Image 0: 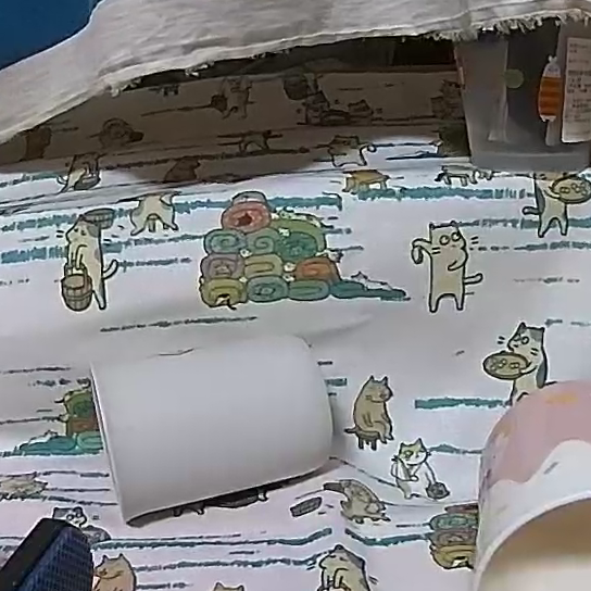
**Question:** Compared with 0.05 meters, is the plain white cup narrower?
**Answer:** nope

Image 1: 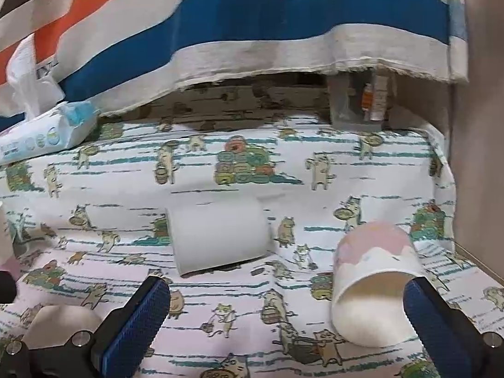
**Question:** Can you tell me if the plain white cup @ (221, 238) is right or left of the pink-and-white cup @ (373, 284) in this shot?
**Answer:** left

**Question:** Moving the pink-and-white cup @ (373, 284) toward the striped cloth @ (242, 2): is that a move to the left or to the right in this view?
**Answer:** left

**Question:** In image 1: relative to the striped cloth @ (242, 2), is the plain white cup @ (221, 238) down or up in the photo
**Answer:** down

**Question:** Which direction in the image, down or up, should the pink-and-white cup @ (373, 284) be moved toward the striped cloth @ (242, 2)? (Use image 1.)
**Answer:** up

